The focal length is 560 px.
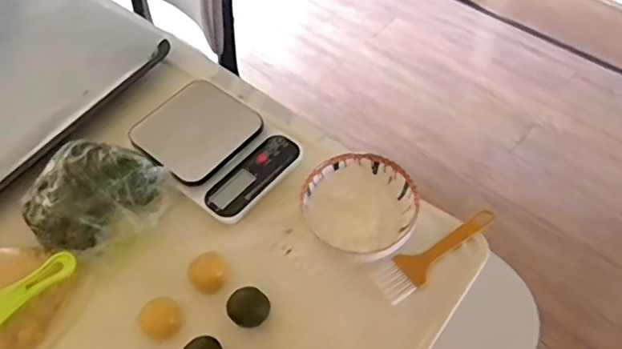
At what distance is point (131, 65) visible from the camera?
0.74m

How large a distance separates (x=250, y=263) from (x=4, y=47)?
47.7 centimetres

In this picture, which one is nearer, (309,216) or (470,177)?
(309,216)

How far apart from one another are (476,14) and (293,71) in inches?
25.54

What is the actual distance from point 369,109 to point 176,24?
0.62m

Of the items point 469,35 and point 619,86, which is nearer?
point 619,86

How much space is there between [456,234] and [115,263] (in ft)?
1.16

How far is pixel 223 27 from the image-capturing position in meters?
1.05

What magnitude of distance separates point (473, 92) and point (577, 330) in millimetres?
740

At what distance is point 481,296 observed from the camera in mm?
542

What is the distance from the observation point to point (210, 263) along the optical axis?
0.57 m

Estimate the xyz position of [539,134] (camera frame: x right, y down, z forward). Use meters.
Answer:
(0.653, -0.113, 1.599)

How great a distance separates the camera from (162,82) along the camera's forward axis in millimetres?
722

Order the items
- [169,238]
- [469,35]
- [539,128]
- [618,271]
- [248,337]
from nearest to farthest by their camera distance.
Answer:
[248,337] → [169,238] → [618,271] → [539,128] → [469,35]

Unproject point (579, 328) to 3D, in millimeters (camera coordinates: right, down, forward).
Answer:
(619, 356, 1293)

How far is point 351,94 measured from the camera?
1690 millimetres

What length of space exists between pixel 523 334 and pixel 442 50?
1389 mm

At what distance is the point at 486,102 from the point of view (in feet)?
5.48

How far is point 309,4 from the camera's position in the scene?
1993mm

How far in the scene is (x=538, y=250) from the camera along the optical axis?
1.41m

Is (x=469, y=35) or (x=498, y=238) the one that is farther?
(x=469, y=35)

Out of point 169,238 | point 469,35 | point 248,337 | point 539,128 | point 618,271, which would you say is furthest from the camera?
point 469,35

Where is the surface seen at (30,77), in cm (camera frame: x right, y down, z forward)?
(-37.1, -12.9, 74.2)
